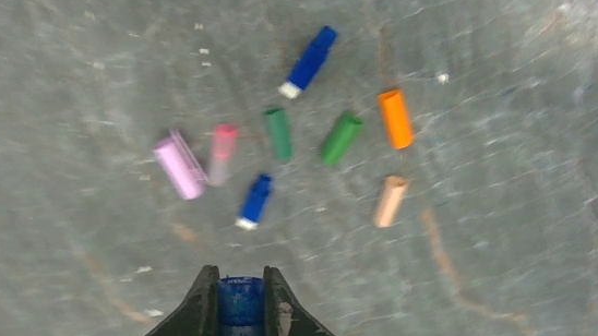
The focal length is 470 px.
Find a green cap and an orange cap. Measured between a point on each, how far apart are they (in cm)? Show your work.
Green cap: at (346, 129), depth ≈ 26.3 cm
Orange cap: at (394, 112), depth ≈ 25.3 cm
Difference across the image ≈ 2.5 cm
Depth difference = 26.3 - 25.3 = 1.0 cm
Distance = sqrt(difference across the image^2 + depth difference^2) = sqrt(2.5^2 + 1.0^2) = 2.7 cm
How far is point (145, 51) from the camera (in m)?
0.281
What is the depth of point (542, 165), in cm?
25.5
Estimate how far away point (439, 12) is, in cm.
23.1
